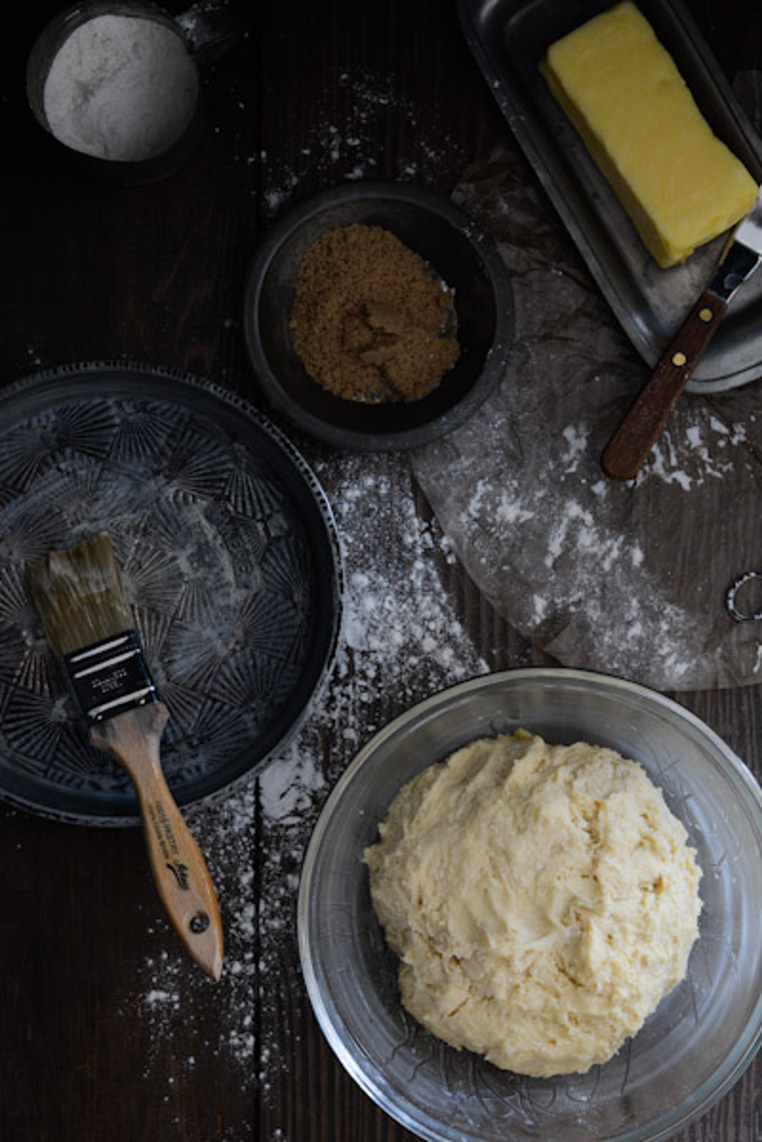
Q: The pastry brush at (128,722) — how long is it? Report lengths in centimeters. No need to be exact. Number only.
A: 21
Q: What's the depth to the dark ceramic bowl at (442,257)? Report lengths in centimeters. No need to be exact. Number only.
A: 88
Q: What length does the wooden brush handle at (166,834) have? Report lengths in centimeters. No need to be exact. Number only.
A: 13
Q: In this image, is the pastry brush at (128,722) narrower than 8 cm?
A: yes
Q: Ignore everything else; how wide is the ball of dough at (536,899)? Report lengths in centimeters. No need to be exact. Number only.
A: 15
